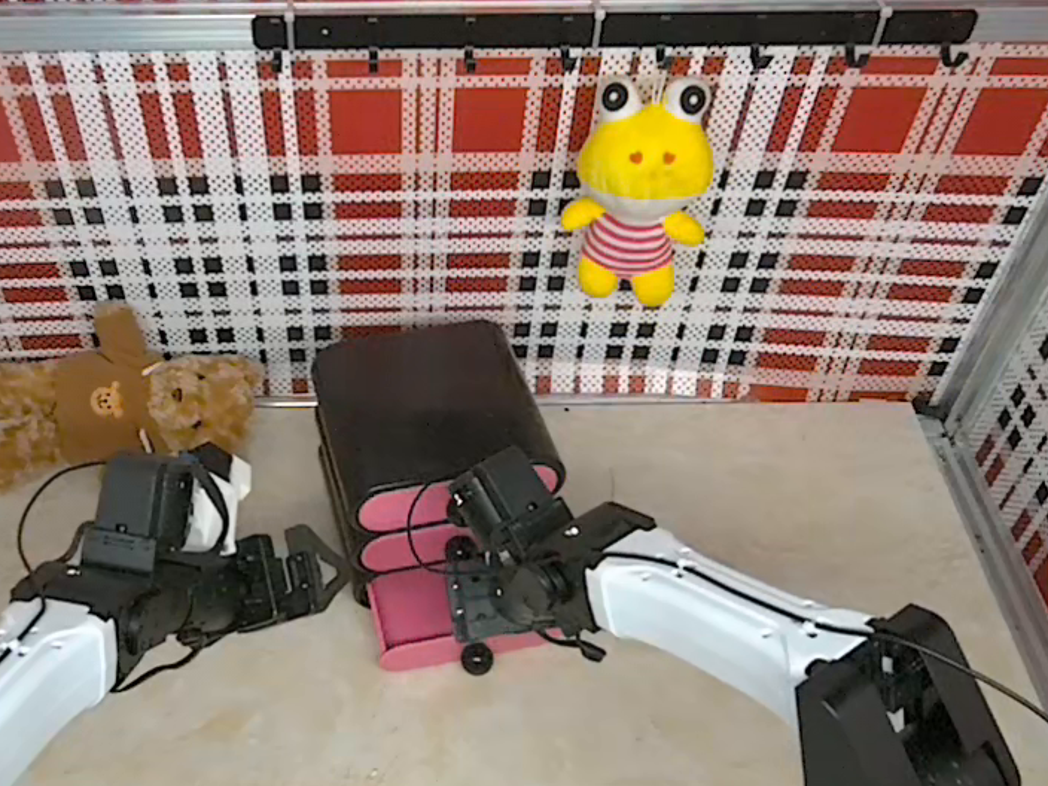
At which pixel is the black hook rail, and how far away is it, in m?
(471, 42), 0.900 m
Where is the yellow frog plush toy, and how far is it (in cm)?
(643, 154), 93.0 cm
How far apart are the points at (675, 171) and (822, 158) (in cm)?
21.1
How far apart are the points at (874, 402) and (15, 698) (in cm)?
106.4
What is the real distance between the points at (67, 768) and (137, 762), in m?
0.062
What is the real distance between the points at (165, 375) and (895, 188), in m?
0.758
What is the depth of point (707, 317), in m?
1.217
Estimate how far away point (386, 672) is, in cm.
101.6
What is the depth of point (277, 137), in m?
1.029
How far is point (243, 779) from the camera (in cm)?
94.5
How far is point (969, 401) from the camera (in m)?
1.232
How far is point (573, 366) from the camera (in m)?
1.274
